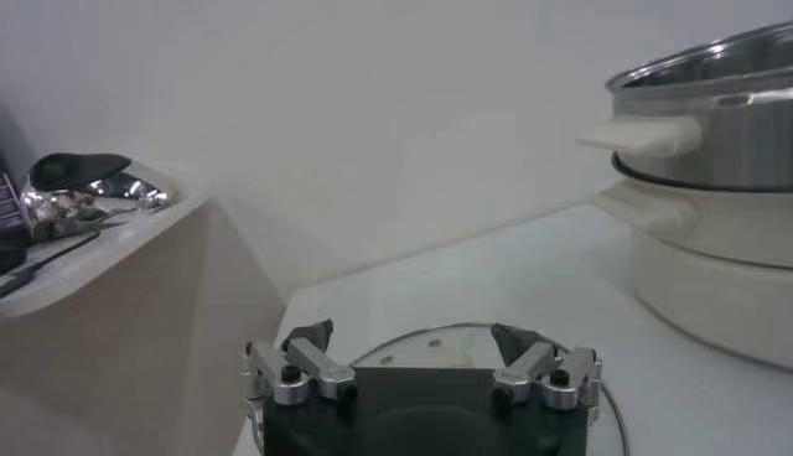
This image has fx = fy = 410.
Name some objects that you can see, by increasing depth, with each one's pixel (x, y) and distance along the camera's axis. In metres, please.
- stainless steel steamer basket: [718, 115], 0.254 m
- white electric steamer pot: [701, 136], 0.267 m
- black utensil: [10, 283], 0.353 m

